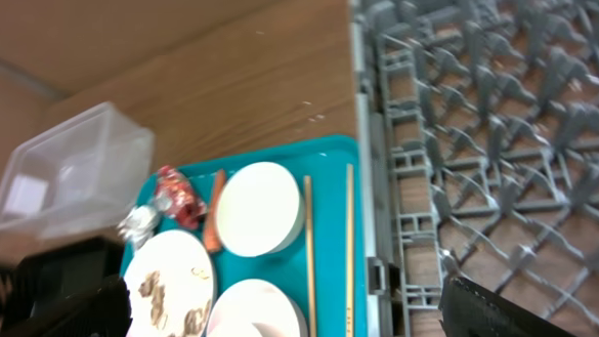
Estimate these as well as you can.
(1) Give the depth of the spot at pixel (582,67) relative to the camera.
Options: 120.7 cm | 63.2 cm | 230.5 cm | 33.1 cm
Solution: 33.1 cm
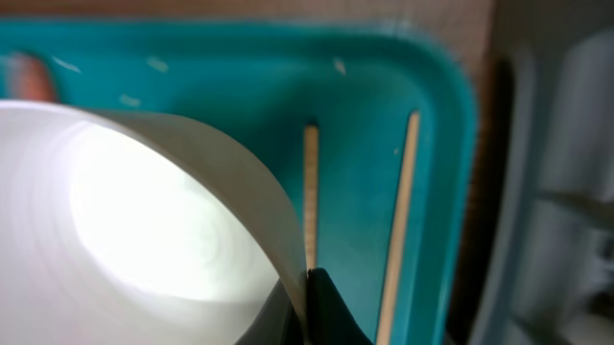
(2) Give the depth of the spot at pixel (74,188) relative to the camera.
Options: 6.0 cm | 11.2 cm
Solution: 11.2 cm
